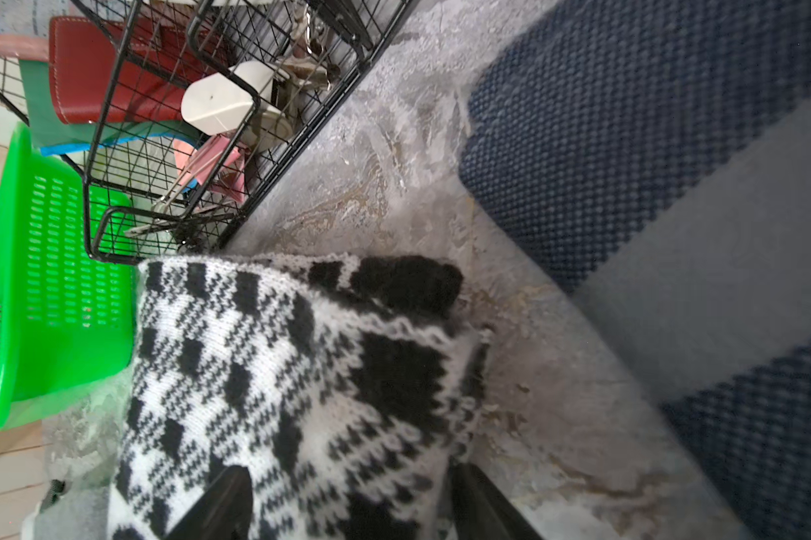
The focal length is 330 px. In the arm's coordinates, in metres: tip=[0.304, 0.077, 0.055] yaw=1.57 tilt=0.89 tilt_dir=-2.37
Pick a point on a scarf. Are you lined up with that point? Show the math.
Scarf: pixel (283, 384)
Where the gripper would land if it went straight down: (361, 483)
Error right in the image ≈ -0.037 m
Error up in the image ≈ 0.022 m
Image right, in the arm's axes = (cos(yaw), sin(yaw)) = (cos(1.57), sin(1.57)) = (0.001, 1.000)
Image up, in the arm's axes = (-sin(yaw), cos(yaw)) = (-1.000, 0.001)
Move = error right × image right + error up × image up = -0.037 × (0.001, 1.000) + 0.022 × (-1.000, 0.001) = (-0.022, -0.037) m
Target = tip + move = (0.304, 0.077) + (-0.022, -0.037) = (0.282, 0.040) m
Length of the move = √((-0.022)² + (-0.037)²) = 0.043 m
Lined up (within 0.02 m)? 0.043 ≥ 0.02, so no
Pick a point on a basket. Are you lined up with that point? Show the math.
Basket: pixel (47, 287)
Where the gripper would land if it went straight down: (361, 483)
Error right in the image ≈ -0.329 m
Error up in the image ≈ 0.077 m
Image right, in the arm's axes = (cos(yaw), sin(yaw)) = (cos(1.57), sin(1.57)) = (0.001, 1.000)
Image up, in the arm's axes = (-sin(yaw), cos(yaw)) = (-1.000, 0.001)
Move = error right × image right + error up × image up = -0.329 × (0.001, 1.000) + 0.077 × (-1.000, 0.001) = (-0.077, -0.329) m
Target = tip + move = (0.304, 0.077) + (-0.077, -0.329) = (0.227, -0.252) m
Length of the move = √((-0.077)² + (-0.329)²) = 0.338 m
Lined up (within 0.02 m)? 0.338 ≥ 0.02, so no
